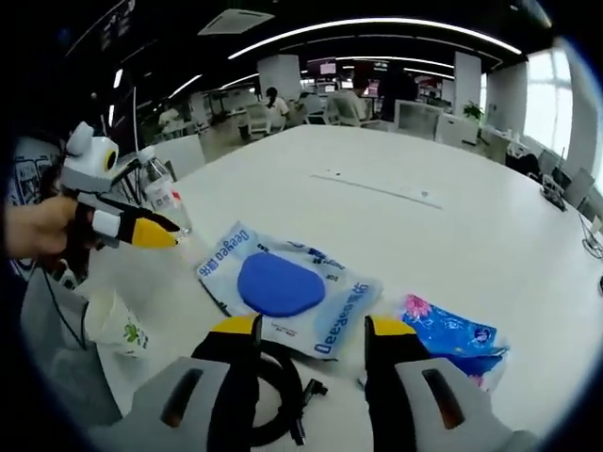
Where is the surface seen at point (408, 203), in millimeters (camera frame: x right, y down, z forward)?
(182, -48, 336)

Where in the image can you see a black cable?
(278, 385)

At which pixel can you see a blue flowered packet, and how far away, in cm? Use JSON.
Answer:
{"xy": [452, 339], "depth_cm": 13.3}

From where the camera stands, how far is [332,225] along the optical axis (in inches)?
12.02

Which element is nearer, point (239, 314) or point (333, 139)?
point (239, 314)

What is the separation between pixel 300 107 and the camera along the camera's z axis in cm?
286.6

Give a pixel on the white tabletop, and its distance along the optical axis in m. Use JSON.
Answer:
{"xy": [452, 217], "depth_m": 0.296}

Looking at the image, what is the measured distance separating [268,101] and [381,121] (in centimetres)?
177.0

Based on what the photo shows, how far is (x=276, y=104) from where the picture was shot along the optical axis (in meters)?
2.703

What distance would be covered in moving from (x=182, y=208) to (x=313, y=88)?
139.54 inches

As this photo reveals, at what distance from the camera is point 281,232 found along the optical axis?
0.303 meters

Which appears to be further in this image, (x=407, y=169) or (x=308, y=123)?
(x=308, y=123)

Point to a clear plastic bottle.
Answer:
[160, 194]

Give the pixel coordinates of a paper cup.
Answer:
[118,326]

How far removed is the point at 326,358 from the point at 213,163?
0.732 m

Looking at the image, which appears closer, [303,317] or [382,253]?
[303,317]

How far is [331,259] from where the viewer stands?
0.241 m

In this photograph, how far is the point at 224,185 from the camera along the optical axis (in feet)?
1.540

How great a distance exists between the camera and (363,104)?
2016 mm

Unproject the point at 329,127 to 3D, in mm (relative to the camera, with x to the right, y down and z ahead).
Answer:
(98, -522, 921)

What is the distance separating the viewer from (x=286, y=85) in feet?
14.295

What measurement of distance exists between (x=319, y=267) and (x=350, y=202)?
0.539 ft
